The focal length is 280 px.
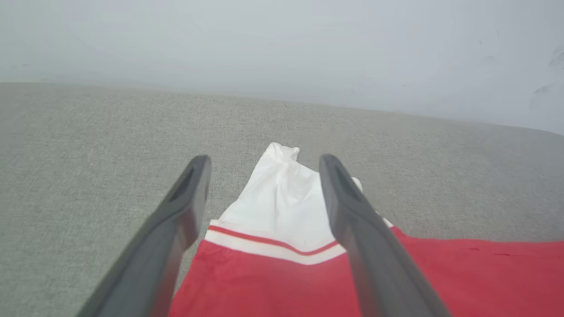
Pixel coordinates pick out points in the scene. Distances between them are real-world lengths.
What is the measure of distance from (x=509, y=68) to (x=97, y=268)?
0.804m

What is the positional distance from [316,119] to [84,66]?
1.447 feet

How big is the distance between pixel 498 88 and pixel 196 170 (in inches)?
30.54

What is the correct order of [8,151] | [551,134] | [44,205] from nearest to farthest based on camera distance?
[44,205] → [8,151] → [551,134]

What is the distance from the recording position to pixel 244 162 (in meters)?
0.299

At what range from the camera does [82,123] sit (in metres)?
0.305

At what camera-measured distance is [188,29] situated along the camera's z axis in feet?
1.526

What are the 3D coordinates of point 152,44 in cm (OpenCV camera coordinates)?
(-23.1, -20.5, 47.4)

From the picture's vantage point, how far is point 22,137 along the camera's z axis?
10.72 inches

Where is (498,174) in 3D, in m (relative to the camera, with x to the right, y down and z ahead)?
(0.287, 0.021, 0.371)

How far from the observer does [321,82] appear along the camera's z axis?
56.7cm

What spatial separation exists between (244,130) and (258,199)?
0.393ft

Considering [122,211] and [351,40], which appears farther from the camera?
[351,40]

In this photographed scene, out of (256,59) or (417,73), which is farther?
(417,73)

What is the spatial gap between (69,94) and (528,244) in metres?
0.567

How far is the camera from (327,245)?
239 mm

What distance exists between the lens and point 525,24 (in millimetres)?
533

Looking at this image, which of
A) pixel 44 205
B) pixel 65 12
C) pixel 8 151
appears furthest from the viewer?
pixel 65 12

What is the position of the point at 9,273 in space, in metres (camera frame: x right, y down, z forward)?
(-0.188, 0.080, 0.182)

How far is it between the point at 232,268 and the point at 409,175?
232 mm

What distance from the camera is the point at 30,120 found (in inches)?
11.64

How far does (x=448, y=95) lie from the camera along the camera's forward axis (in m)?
0.631

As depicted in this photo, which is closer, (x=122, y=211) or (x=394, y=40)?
(x=122, y=211)
